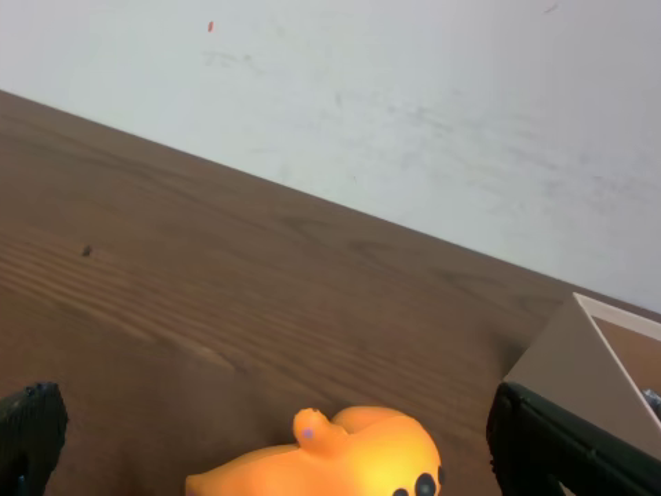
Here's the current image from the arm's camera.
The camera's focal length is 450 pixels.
To bring the jaws onto the toy at column 365, row 455 vertically in the wrist view, the gripper should travel 11cm down.
Projected onto the approach axis, the distance from the fingertips to the toy at column 365, row 455 comes to 8cm.
The lateral offset of the toy at column 365, row 455 from the gripper fingertips is 5cm right.
